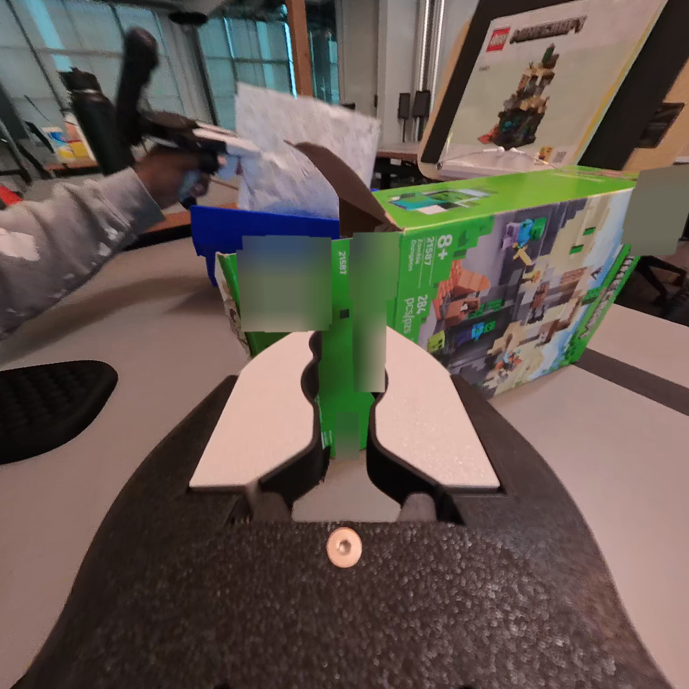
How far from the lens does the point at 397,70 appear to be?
4.306m

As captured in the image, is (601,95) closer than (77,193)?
Yes

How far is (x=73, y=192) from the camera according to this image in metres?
0.364

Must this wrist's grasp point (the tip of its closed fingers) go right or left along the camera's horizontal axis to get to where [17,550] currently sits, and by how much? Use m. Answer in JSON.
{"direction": "left", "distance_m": 0.239}

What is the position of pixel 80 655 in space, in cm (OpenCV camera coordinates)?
(-3.7, 4.4, 4.1)

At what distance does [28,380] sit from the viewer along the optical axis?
32.6cm

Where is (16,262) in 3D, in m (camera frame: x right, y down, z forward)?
(-0.386, -0.097, 0.340)

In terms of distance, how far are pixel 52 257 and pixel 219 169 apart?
0.244m

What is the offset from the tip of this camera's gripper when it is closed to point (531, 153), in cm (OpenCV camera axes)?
(24.2, -23.8, 23.0)

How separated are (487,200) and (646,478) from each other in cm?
25.6

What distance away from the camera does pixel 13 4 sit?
4.087 m

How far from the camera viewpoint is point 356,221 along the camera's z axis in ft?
0.636

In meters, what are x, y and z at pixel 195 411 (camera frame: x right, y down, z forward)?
(-0.042, 0.019, 0.081)

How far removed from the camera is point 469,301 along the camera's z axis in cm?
20.1

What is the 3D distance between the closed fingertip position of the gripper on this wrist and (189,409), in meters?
0.247

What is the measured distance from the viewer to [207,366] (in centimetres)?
36.3

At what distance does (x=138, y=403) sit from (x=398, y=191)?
0.339m

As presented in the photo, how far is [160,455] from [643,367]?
1.532ft

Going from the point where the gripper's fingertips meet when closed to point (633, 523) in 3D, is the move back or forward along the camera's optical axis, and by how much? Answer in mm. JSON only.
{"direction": "forward", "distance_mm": 65}

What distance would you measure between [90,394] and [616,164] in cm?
62.4

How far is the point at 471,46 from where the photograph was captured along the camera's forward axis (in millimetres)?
434

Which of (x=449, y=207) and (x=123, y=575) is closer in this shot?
(x=123, y=575)

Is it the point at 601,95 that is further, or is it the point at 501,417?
the point at 601,95

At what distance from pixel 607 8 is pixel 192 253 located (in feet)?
2.478

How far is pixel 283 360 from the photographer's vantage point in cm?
10.1

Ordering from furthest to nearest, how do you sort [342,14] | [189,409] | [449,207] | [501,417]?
1. [342,14]
2. [189,409]
3. [449,207]
4. [501,417]

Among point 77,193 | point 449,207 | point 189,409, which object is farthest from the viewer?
point 77,193
